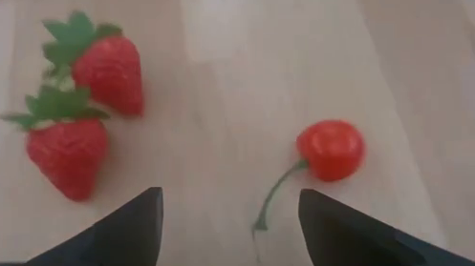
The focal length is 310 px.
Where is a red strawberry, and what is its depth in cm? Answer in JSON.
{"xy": [107, 68], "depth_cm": 13.0}
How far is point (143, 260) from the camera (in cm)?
8.7
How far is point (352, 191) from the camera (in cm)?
13.2
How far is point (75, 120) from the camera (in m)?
0.12
